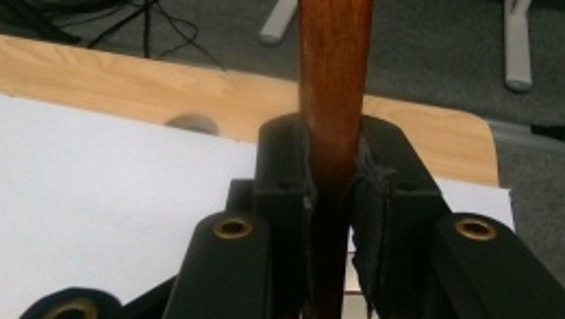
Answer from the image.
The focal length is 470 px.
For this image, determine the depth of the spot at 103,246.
roughly 30.6 centimetres
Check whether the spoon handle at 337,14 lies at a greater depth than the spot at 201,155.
no
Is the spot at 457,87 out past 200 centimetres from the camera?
no
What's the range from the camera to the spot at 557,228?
roughly 107.5 centimetres
